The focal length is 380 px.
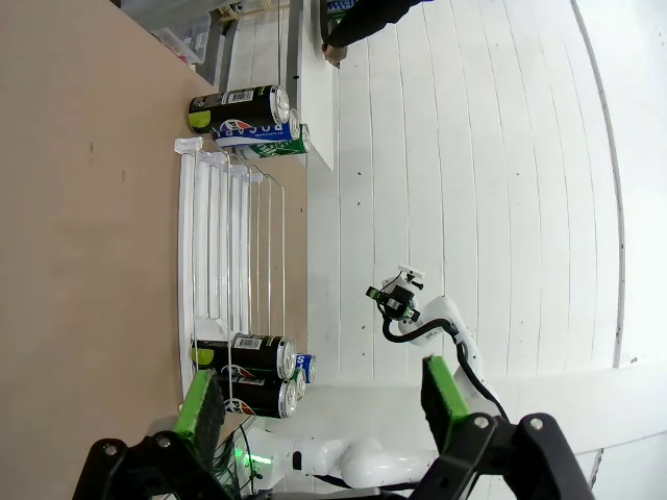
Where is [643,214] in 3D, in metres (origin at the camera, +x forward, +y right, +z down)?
(1.839, 2.023, -0.258)

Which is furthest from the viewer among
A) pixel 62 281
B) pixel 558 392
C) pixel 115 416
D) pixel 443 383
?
pixel 558 392

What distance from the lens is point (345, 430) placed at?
2081mm

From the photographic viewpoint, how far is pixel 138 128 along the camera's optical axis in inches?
14.89

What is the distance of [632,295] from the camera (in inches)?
71.63

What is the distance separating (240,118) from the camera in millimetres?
473

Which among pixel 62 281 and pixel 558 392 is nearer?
pixel 62 281

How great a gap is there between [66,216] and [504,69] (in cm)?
245.9

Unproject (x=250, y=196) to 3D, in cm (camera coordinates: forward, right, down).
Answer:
(69.9, -15.3, -10.9)

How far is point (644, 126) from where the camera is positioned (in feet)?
6.000

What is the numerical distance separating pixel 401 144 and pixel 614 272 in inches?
61.50

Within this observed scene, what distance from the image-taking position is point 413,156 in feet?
6.983

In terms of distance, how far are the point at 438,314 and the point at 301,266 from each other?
0.412 m

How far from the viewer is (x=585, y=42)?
190.5 centimetres

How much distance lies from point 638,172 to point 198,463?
109.26 inches

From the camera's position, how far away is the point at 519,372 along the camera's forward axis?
6.370 ft

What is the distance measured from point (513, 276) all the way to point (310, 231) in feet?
3.988

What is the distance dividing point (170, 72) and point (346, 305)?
184.0cm

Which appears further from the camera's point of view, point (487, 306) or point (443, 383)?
point (487, 306)

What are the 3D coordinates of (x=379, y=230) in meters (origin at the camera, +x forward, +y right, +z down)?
(2.152, 0.278, -0.133)

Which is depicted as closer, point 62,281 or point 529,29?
point 62,281

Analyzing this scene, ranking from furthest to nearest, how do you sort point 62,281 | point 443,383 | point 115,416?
point 115,416, point 62,281, point 443,383

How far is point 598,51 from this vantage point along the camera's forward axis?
6.164 ft
